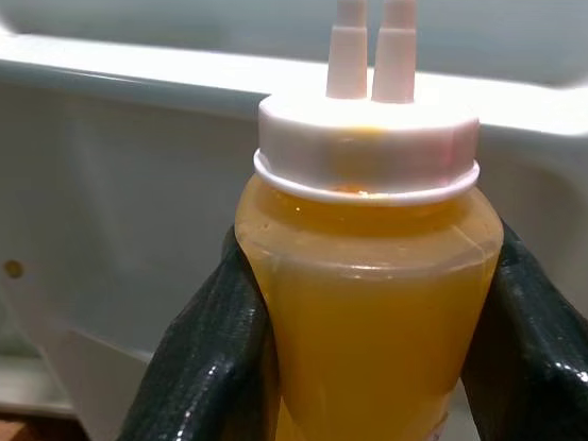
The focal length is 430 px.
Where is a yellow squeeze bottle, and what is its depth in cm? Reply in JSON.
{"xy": [369, 234], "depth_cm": 6.1}
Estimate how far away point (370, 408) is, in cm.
6.9
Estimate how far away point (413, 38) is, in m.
0.064
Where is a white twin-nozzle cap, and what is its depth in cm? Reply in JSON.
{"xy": [397, 148], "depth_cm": 5.8}
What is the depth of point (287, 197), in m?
0.064
